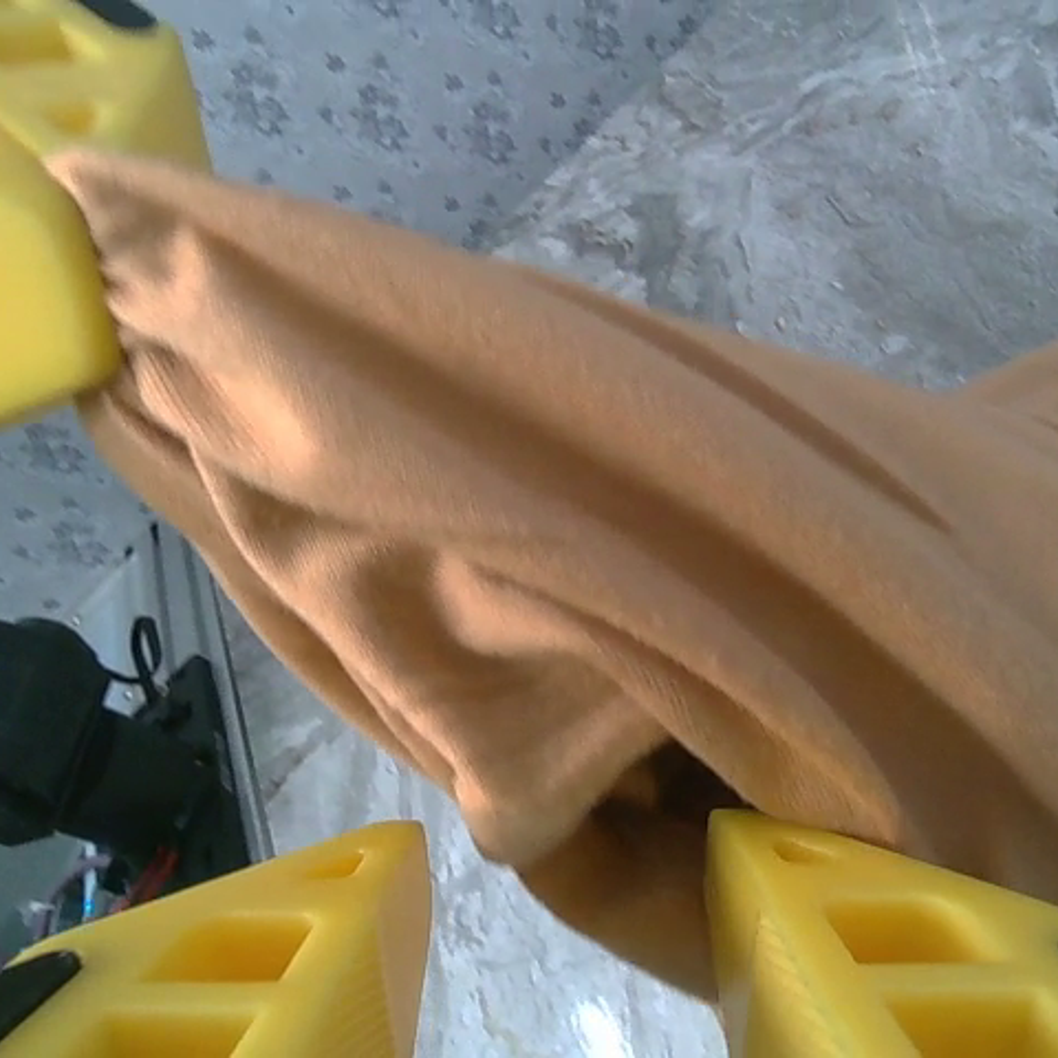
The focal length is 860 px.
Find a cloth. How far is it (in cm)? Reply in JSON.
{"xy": [629, 567], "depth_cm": 7.5}
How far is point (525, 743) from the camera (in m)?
0.082
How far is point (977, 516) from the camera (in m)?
0.088
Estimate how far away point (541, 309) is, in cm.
7.2
